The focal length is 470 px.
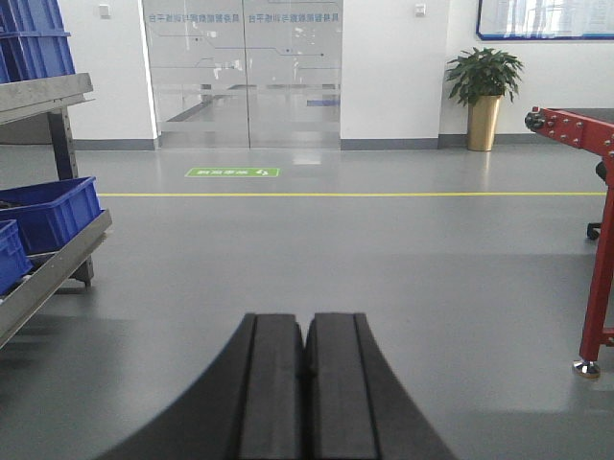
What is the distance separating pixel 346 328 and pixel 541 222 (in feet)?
9.72

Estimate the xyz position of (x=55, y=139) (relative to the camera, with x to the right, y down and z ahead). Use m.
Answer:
(-0.963, -0.283, 1.940)

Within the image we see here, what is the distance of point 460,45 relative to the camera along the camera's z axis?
14.721 feet

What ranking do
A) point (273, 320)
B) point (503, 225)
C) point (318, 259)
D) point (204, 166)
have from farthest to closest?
point (204, 166) → point (503, 225) → point (318, 259) → point (273, 320)

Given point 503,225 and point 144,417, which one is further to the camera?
point 503,225

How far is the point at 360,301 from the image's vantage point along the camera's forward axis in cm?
193.5

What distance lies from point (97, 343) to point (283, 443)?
180.9 centimetres

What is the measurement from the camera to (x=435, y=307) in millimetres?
1892

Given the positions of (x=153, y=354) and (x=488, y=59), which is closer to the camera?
(x=153, y=354)

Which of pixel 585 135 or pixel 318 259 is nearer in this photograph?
pixel 585 135

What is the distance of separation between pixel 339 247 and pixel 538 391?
1.19 metres

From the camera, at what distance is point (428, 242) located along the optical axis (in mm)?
2488

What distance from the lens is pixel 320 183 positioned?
11.696 feet

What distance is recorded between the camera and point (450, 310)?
1859 mm

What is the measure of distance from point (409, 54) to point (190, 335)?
3.59m

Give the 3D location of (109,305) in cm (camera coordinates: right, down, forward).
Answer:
(-74.8, 38.8, 194.8)

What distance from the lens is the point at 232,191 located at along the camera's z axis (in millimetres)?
3418

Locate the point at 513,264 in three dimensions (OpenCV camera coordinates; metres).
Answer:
(1.024, 0.255, 2.245)

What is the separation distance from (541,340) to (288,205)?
1747mm

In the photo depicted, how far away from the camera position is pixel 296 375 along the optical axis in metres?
0.10

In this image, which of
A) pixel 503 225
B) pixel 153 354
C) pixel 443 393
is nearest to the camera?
pixel 443 393

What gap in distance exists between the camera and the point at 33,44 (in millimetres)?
1558

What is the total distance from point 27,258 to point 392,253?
62.32 inches
